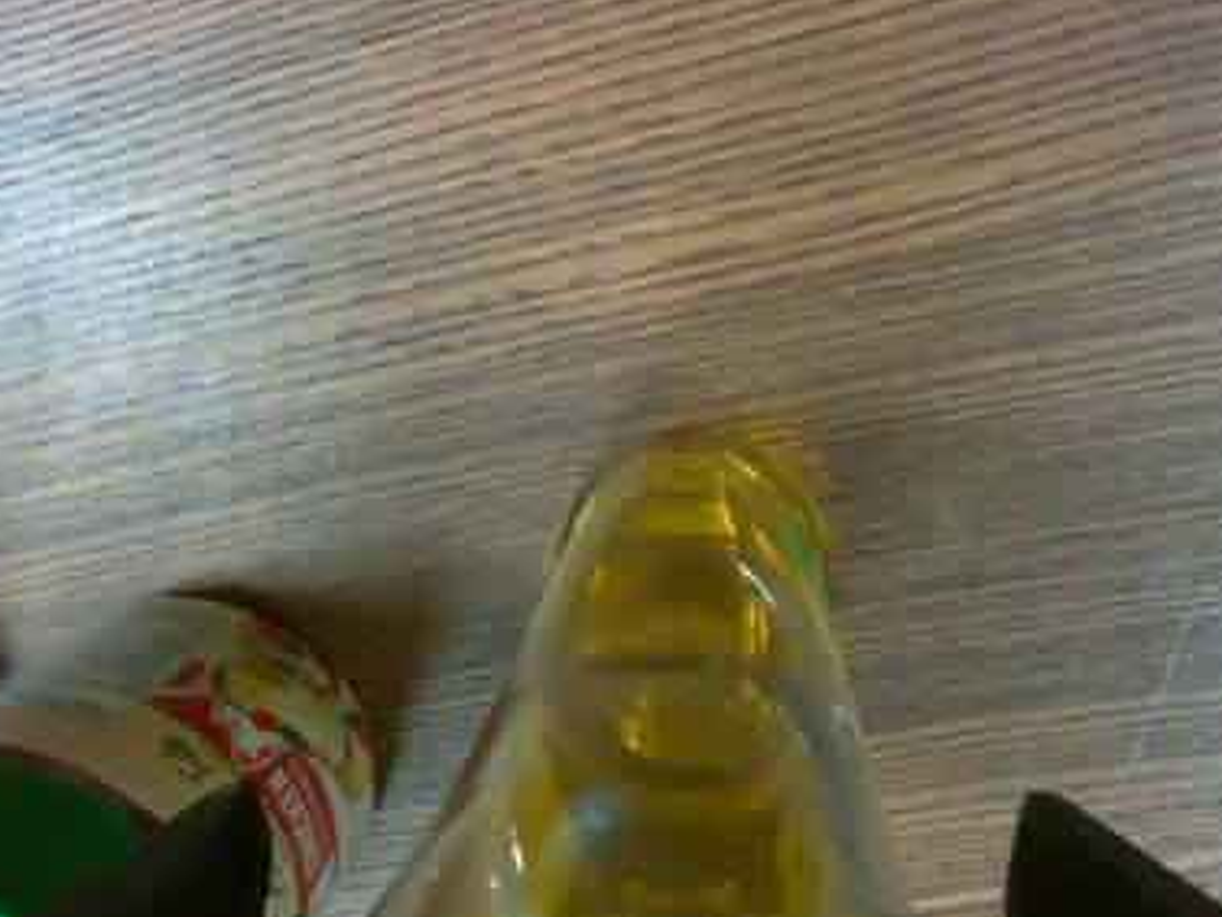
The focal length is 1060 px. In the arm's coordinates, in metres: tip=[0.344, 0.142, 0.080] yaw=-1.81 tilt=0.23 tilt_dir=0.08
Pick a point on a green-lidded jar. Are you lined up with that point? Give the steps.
Green-lidded jar: pixel (186, 700)
Going straight down, the gripper lands at: (677, 543)
Offset right in the image: about -0.072 m
Offset up in the image: about -0.016 m
Image right, in the arm's axes = (cos(yaw), sin(yaw)) = (cos(-1.81), sin(-1.81)) = (-0.237, -0.972)
Image up, in the arm's axes = (-sin(yaw), cos(yaw)) = (0.972, -0.237)
Move = offset right * image right + offset up * image up = -0.072 * (-0.237, -0.972) + (-0.016) * (0.972, -0.237) = (0.002, 0.074) m
New position = tip + move = (0.344, 0.142) + (0.002, 0.074) = (0.346, 0.216) m
Length of the move = sqrt(0.002^2 + 0.074^2) = 0.074 m
Lined up (within 0.02 m)? 0.074 >= 0.02, so no
